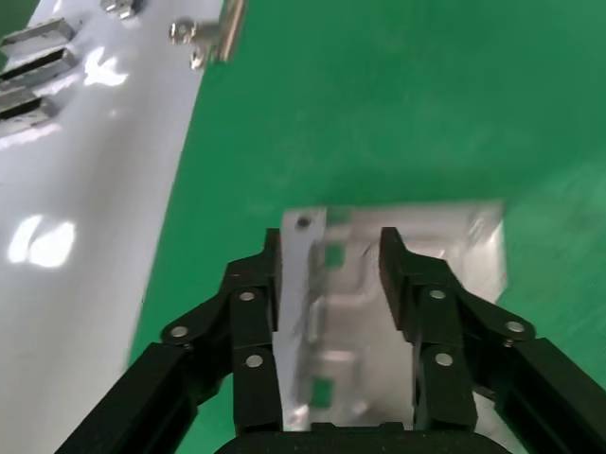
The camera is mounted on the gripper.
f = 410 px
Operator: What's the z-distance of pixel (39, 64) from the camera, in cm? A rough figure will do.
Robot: 59 centimeters
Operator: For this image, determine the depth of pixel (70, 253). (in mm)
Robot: 433 millimeters
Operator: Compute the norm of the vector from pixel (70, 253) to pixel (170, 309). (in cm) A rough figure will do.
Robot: 25 centimeters
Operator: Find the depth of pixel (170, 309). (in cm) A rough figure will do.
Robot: 25 centimeters
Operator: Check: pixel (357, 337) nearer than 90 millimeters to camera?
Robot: no
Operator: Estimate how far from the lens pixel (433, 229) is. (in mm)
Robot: 219 millimeters
